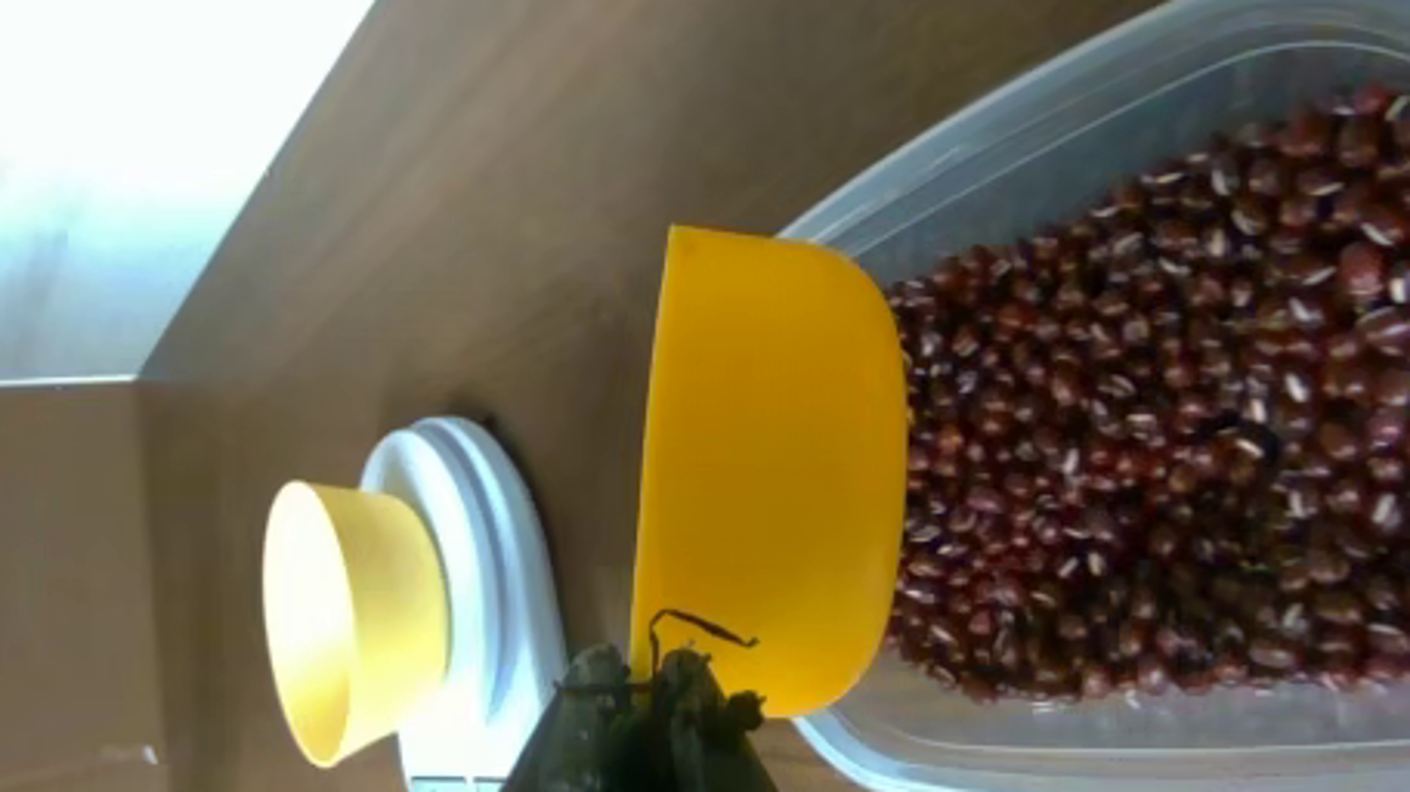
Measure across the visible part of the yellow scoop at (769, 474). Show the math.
True span ≈ 3.0 cm
Edge pixels: (643, 465), (902, 485)
Span in the image = √((902 - 643)² + (485 - 465)²) = 260 px
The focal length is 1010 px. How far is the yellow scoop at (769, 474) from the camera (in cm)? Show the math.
Distance = focal length × true span / span in the image = 1010 × 3.0 / 260 = 11.7 cm
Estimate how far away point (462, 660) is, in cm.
41.2
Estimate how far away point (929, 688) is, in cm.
21.0
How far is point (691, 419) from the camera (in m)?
0.108
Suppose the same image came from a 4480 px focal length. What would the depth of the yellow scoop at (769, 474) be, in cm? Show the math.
Distance = focal length × true span / span in the image = 4480 × 3.0 / 260 = 51.7 cm
